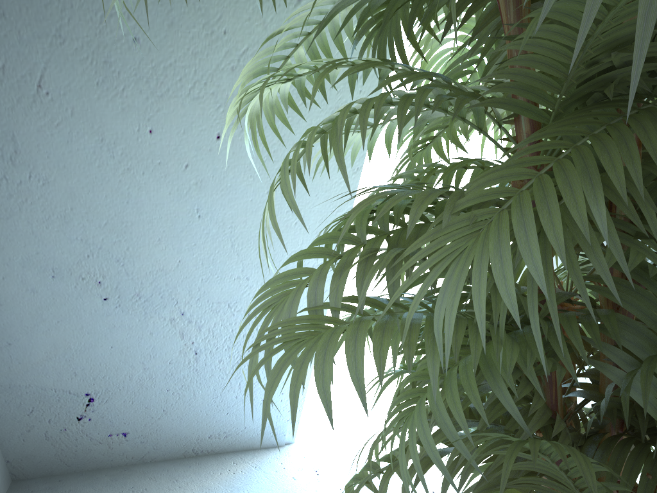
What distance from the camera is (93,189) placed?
144cm

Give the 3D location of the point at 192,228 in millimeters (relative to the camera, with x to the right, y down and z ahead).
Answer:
(-381, -51, 1599)

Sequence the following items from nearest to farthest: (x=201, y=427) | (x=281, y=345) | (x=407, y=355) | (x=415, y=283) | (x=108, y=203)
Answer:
(x=407, y=355)
(x=281, y=345)
(x=415, y=283)
(x=108, y=203)
(x=201, y=427)

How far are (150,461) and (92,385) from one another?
1.90 feet

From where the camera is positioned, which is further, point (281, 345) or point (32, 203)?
point (32, 203)

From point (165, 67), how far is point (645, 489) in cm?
118

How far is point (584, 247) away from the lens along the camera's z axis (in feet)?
1.48

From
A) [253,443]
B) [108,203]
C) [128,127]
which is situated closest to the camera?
[128,127]

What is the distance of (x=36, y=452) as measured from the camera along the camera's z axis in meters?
2.11

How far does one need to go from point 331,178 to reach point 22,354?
1.11m

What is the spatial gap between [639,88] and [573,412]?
374 mm

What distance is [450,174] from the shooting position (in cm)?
76

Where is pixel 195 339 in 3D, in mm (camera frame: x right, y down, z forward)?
(-447, 313, 1911)

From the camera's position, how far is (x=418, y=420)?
0.52 m

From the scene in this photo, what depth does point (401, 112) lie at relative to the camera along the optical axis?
54cm

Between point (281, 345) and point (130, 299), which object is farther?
point (130, 299)

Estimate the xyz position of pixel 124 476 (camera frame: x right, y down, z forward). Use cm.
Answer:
(-80, 90, 222)

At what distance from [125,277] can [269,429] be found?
1.06 m

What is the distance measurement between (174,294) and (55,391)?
1.92 ft

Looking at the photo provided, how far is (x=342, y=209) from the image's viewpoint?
66.4 inches

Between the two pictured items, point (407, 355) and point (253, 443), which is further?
point (253, 443)

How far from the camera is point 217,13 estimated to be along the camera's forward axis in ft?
4.04

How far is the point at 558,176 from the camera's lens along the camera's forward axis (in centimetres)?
44
